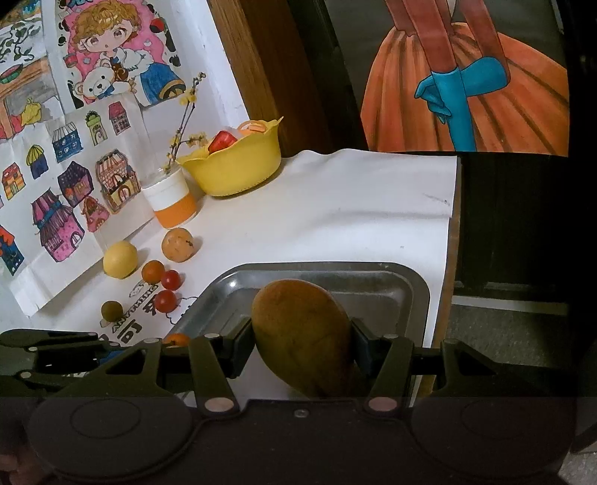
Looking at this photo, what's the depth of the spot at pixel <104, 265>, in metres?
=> 0.353m.
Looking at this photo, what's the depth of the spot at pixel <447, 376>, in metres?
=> 0.063m.
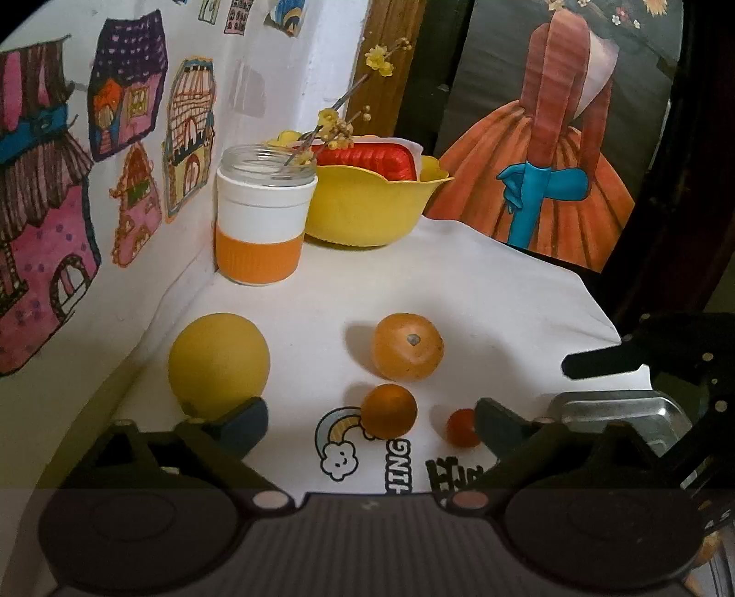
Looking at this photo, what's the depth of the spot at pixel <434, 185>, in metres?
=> 0.327m.
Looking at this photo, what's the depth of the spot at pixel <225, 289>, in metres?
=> 0.268m.
